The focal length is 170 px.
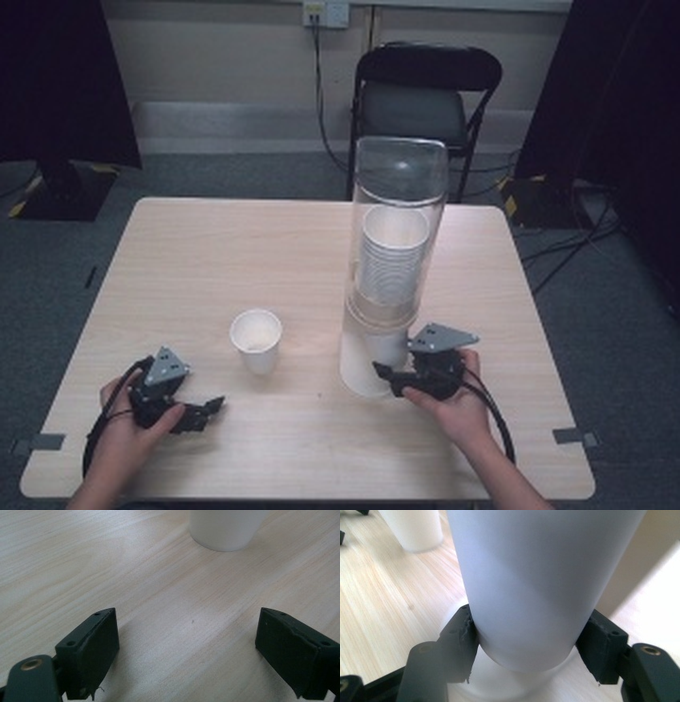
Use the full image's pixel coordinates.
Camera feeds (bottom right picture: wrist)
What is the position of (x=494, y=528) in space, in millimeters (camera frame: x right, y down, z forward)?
(-3, -17, 39)

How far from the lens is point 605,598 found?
0.121 metres

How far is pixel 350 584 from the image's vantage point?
0.185 meters

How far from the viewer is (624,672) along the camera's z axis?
6.7 cm

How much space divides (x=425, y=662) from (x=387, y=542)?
0.250m

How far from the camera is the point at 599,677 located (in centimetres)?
7.3

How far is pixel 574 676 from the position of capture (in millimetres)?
135

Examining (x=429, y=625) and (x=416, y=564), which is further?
(x=416, y=564)

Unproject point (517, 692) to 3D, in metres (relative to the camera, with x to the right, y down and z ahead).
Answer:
(0.005, 0.060, 0.120)

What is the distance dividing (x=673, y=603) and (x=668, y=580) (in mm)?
40

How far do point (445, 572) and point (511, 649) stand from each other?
165mm

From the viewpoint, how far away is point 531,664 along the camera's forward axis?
7.7 centimetres

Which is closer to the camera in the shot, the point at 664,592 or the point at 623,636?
the point at 623,636

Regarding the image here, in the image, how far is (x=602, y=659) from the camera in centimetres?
7.1

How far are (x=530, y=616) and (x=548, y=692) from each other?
0.097 meters

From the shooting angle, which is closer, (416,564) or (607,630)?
(607,630)

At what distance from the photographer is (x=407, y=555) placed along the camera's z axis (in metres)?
0.221
